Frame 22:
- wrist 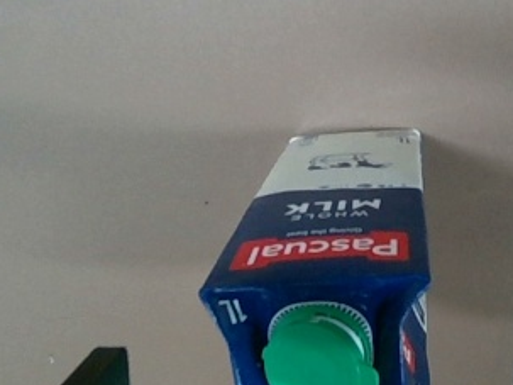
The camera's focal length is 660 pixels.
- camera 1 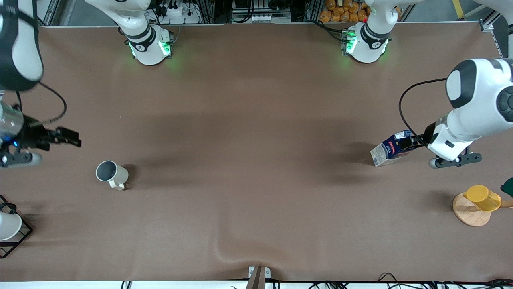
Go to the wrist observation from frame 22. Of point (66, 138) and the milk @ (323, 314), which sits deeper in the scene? point (66, 138)
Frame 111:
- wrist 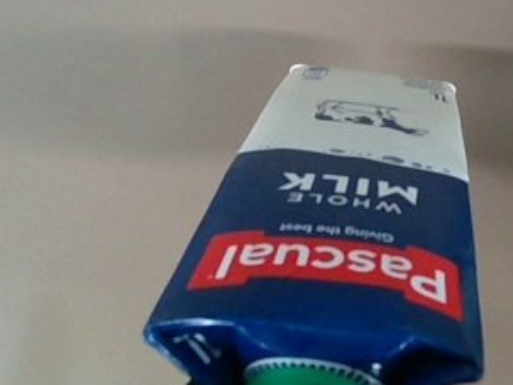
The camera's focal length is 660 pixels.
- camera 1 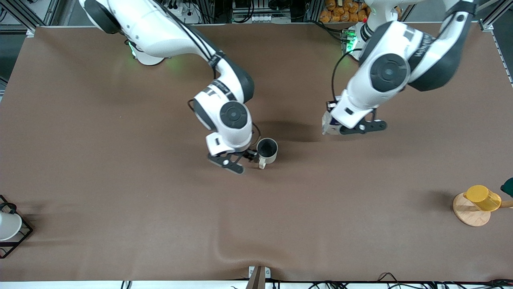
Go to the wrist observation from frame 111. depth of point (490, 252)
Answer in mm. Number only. 459
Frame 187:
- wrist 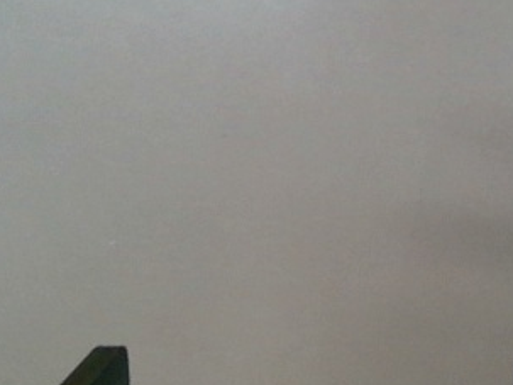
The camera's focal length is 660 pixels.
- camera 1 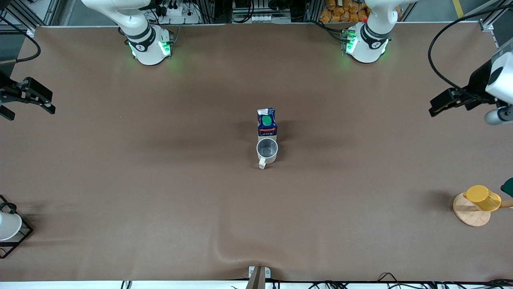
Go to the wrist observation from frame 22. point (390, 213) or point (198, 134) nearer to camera point (390, 213)
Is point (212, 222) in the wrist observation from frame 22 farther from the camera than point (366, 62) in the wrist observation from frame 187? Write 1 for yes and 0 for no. 0
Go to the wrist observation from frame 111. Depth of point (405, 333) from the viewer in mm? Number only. 115
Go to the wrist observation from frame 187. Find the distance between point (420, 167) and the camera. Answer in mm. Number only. 601
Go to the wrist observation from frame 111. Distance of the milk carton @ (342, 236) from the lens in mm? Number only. 140
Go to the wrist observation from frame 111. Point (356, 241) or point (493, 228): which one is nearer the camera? point (356, 241)
